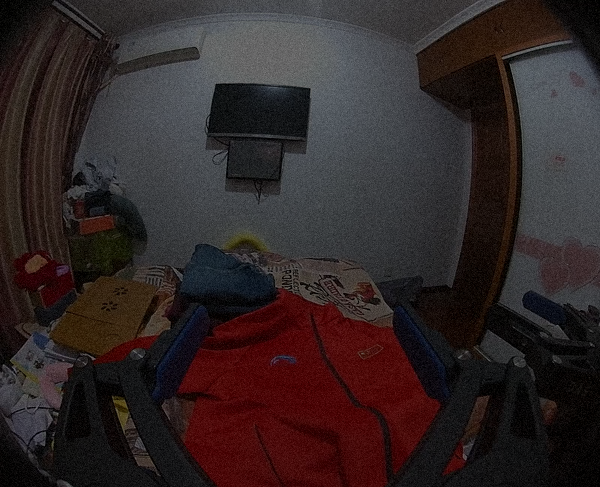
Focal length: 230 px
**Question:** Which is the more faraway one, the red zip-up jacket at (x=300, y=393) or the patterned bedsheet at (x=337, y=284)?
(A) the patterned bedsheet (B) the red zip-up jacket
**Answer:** A

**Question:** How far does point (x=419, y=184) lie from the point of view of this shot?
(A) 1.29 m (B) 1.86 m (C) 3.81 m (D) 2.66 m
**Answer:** B

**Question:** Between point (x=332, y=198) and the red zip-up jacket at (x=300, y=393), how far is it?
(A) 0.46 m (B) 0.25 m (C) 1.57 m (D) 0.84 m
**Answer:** C

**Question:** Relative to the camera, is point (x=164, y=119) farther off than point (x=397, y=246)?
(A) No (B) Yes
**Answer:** A

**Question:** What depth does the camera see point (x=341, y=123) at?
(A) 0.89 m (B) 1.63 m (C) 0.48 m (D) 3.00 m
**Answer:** B

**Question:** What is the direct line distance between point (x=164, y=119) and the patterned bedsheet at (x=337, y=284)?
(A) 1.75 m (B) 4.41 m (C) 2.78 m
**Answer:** A

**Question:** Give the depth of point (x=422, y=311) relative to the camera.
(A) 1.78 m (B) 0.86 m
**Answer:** A

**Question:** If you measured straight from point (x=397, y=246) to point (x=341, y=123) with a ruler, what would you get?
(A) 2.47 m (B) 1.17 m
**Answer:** B

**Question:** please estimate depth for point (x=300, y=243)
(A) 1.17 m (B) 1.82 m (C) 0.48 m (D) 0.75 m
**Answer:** B

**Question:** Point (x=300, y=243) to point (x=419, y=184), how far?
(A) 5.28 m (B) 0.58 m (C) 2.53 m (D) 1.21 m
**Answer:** D

